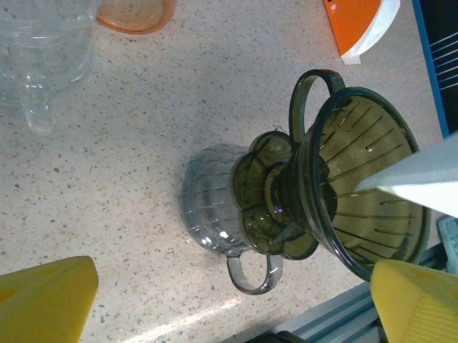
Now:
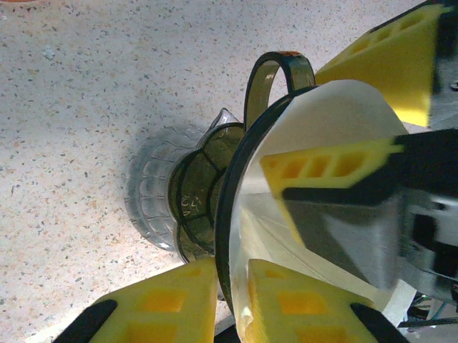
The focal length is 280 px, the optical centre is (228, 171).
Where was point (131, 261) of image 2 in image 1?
[171, 253]
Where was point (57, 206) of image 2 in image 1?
[121, 190]
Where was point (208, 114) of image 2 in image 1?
[247, 139]
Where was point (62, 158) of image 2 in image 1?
[132, 152]
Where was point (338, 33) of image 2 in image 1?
hidden
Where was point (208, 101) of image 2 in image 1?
[248, 129]
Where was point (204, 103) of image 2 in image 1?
[244, 130]
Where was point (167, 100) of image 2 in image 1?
[217, 122]
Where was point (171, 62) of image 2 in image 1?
[223, 94]
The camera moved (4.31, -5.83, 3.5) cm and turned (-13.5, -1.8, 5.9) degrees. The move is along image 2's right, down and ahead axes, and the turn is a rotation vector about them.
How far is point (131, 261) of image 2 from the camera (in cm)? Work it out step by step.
Match in image 1: (171, 253)
Lens distortion: small
Without the rotation = (171, 253) rotated by (13.5, 1.8, -5.9) degrees = (187, 189)
Disparity in y = 189 - 261 = -72 px
Pixels from centre = 189 - 171 = 18 px
Depth = (focal length * move down - pixels from centre * move ahead) / disparity = (280 * (-5.83) - 18 * 3.5) / (-72) = (-1632.4 - 63) / (-72) = -1695.4 / (-72) = 23.5 cm
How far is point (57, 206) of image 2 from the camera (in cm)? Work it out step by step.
Match in image 1: (121, 190)
Lens distortion: small
Without the rotation = (121, 190) rotated by (13.5, 1.8, -5.9) degrees = (129, 134)
Disparity in x = 129 - 57 = 72 px
Pixels from centre = 129 - 228 = -99 px
Depth = (focal length * move right - pixels from centre * move ahead) / disparity = (280 * 4.31 - (-99) * 3.5) / 72 = (1206.8 - (-346.5)) / 72 = 1553.3 / 72 = 21.6 cm
